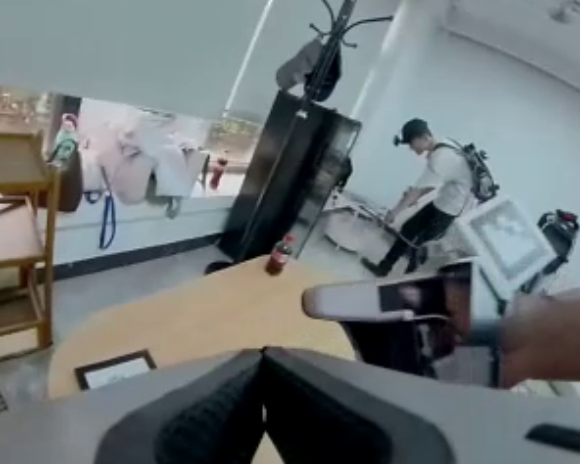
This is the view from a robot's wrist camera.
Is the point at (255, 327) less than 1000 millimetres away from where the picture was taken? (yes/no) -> Yes.
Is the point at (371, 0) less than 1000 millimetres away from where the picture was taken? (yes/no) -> No.
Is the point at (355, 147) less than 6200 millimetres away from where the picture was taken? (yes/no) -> Yes.
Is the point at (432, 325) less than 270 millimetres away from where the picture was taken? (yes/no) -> Yes.
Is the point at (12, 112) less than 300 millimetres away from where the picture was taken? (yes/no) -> No.
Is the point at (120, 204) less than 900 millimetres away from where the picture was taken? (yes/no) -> No.
